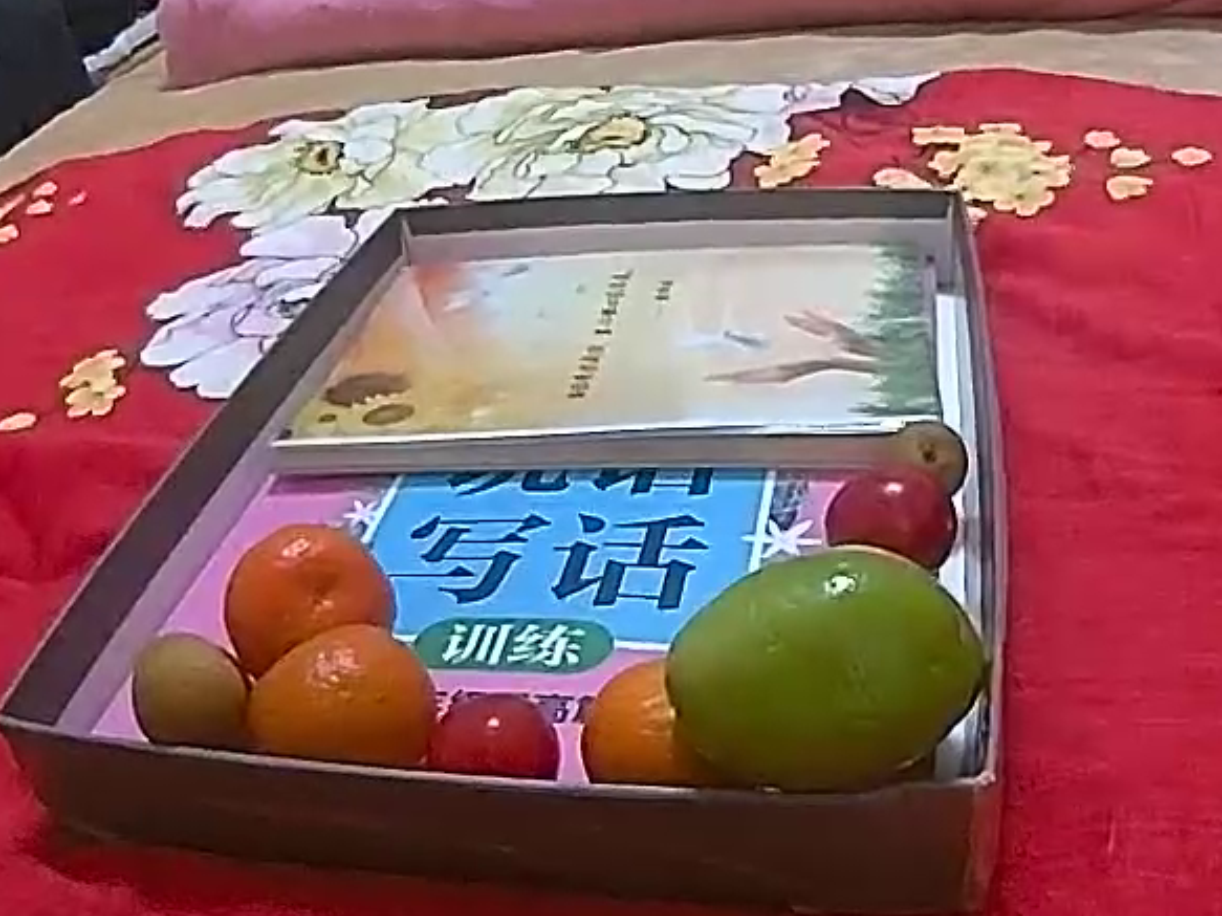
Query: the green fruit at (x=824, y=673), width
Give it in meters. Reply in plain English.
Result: Approximately 0.054 m.
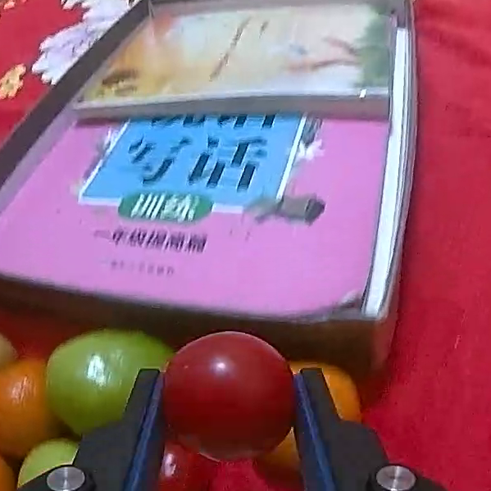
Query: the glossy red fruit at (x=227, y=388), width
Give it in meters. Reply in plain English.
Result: Approximately 0.030 m.
